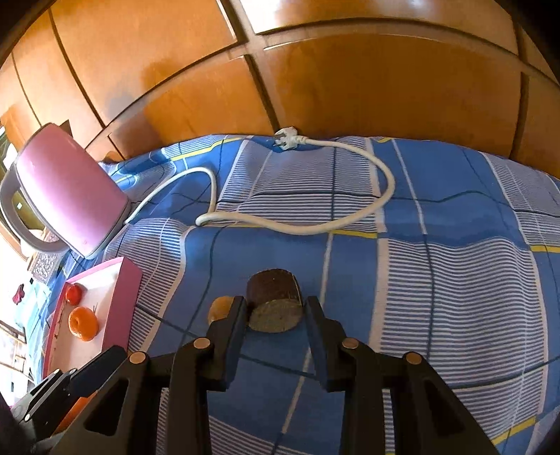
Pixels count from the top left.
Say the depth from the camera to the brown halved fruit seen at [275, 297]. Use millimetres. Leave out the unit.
111
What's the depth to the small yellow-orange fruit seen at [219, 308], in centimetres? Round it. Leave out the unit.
13
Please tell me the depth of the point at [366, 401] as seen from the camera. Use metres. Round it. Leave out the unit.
0.04
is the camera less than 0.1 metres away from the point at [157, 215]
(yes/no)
No
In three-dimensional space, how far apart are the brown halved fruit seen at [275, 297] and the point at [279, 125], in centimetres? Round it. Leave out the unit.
26
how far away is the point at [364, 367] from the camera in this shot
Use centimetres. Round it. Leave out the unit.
6
